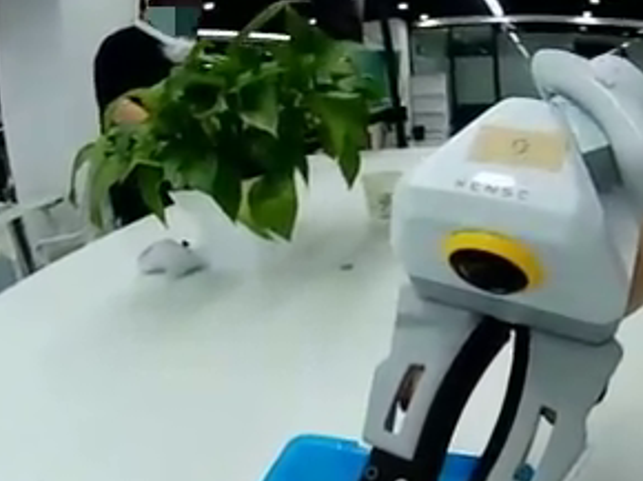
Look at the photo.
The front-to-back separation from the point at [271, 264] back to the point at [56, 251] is 1.60 metres.
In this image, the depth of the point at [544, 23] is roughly 5.03 metres.
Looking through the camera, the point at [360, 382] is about 0.35 metres away.
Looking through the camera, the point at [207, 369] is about 0.40 metres away.
